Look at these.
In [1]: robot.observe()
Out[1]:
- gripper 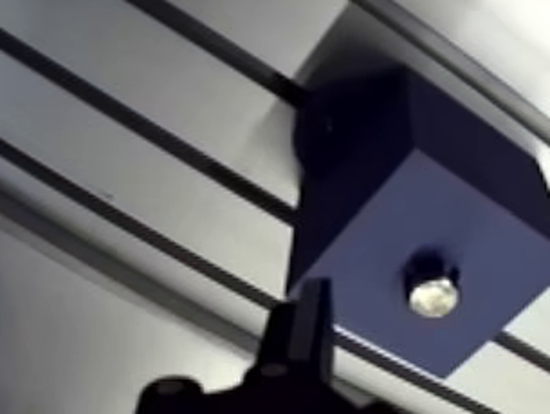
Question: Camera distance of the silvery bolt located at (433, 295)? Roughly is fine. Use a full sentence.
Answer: The camera's distance to the silvery bolt located at (433, 295) comes out to 9 inches.

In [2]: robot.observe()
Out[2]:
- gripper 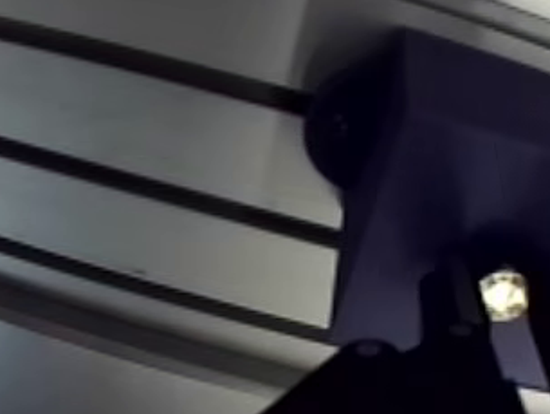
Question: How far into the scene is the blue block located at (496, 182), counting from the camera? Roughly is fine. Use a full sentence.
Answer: Looking through the camera, the blue block located at (496, 182) is about 6 inches away.

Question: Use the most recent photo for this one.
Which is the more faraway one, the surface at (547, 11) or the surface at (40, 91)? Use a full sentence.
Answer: Measured from the camera, the farther of the surface at (547, 11) and the surface at (40, 91) is the surface at (40, 91).

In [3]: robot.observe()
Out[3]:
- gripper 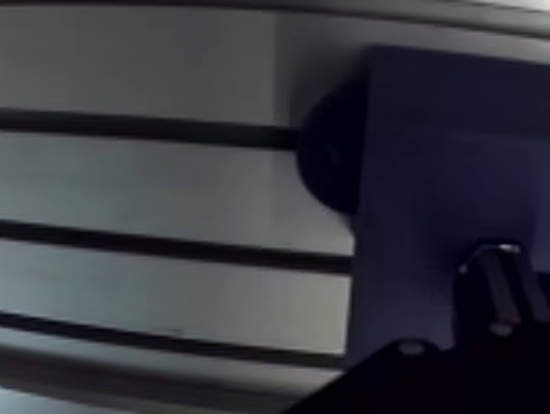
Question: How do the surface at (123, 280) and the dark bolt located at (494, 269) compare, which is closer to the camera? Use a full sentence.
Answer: Comparing the surface at (123, 280) with the dark bolt located at (494, 269), the nearer to the camera is the dark bolt located at (494, 269).

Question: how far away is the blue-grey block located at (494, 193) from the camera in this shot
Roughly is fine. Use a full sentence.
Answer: The estimated depth of the blue-grey block located at (494, 193) from the camera is 6 inches.

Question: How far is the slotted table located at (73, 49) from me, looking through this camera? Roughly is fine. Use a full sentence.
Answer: Measured from the camera, the slotted table located at (73, 49) is 9 inches away.

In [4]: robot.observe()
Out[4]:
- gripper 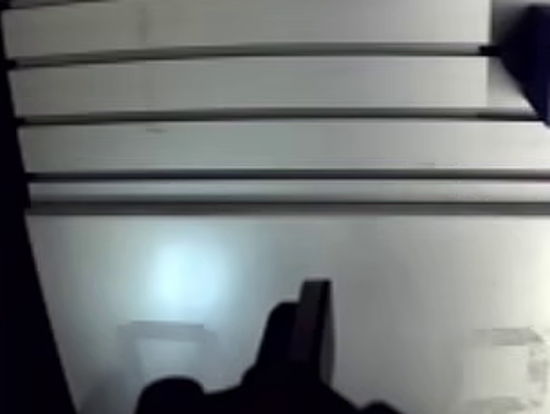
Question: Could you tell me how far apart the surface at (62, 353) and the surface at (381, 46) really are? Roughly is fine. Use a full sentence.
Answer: The surface at (62, 353) and the surface at (381, 46) are 16 inches apart.

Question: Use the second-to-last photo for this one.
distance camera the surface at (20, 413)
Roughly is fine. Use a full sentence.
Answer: The range from the camera to the surface at (20, 413) is 12 inches.

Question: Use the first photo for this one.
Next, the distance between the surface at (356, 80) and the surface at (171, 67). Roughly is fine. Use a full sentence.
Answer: The distance from the surface at (356, 80) to the surface at (171, 67) is 3 inches.

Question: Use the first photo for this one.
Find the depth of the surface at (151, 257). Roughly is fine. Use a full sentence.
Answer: The z-distance from the camera to the surface at (151, 257) is 13 inches.

